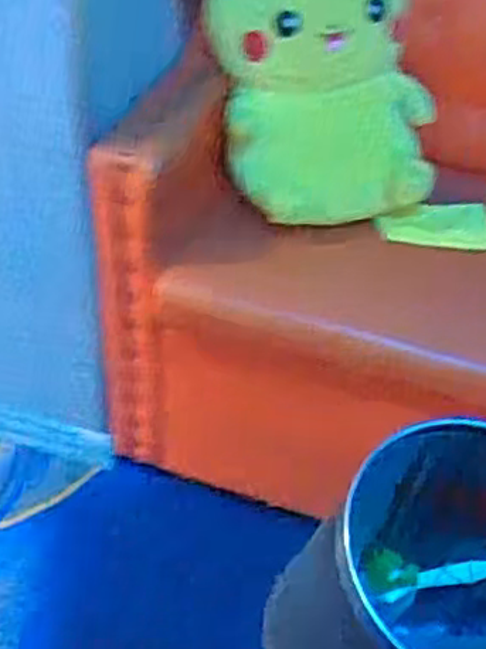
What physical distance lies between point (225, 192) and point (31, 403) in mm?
595

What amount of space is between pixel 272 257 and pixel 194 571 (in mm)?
578

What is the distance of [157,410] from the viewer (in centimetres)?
155.9

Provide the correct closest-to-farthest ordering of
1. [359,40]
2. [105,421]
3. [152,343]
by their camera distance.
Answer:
[359,40]
[152,343]
[105,421]

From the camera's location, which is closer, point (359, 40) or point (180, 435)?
point (359, 40)

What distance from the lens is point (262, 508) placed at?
1.632 m

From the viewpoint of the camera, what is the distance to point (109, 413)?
1.659m

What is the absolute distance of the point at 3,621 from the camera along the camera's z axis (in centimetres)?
151.5

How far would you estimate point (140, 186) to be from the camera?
1347mm

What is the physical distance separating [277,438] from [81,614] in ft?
1.478

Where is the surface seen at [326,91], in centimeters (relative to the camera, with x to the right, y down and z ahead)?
(12.7, -35.4, 139.4)

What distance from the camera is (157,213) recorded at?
1.411m

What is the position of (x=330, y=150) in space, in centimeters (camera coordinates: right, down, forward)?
(13.7, -27.0, 142.8)

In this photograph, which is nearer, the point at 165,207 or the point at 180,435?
the point at 165,207

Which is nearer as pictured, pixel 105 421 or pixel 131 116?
pixel 131 116

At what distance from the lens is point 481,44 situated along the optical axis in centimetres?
138.6

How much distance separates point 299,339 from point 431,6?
0.523 metres

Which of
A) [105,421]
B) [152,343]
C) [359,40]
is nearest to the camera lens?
[359,40]

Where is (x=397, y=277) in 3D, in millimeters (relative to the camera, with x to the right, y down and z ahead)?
(244, -75, 1448)

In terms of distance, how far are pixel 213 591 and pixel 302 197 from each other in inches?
27.44

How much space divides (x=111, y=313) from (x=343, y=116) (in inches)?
19.23

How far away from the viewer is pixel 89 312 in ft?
5.168

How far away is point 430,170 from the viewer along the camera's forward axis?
1.450 meters
